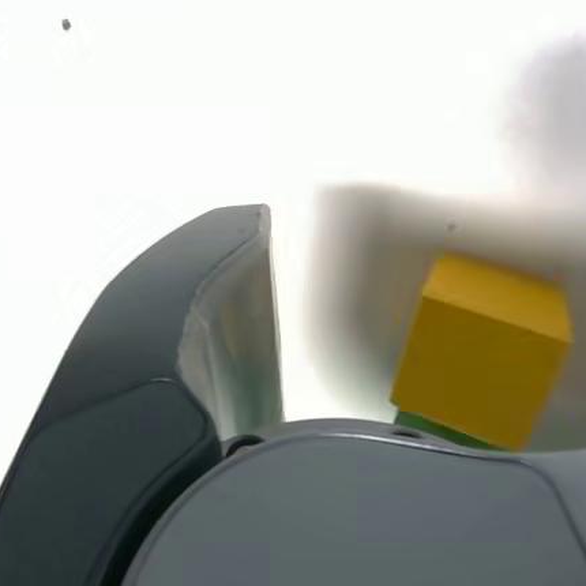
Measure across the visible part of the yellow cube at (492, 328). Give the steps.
True size: about 5.8 cm
Opposite edges: (458, 432), (512, 269)
Size in pixels = sqrt((512 - 458)^2 + (432 - 269)^2) = 172 px
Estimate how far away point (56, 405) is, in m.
0.07
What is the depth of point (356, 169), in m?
0.19
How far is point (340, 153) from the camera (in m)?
0.19
